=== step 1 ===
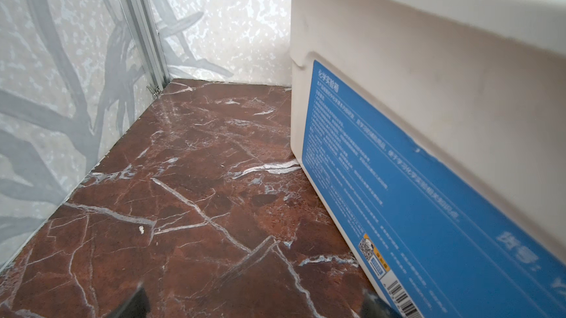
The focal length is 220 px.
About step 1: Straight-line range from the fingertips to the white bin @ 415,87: 4.4 inches.
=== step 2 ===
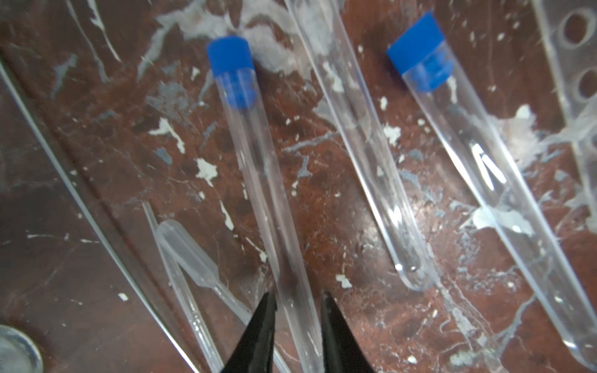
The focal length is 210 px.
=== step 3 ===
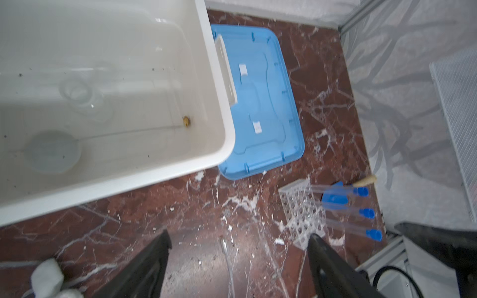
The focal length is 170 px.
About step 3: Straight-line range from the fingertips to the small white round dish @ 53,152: 13.5 inches.
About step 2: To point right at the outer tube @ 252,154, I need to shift 0.7 inches left and 2.3 inches up.
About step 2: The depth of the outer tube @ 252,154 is 3.7 inches.
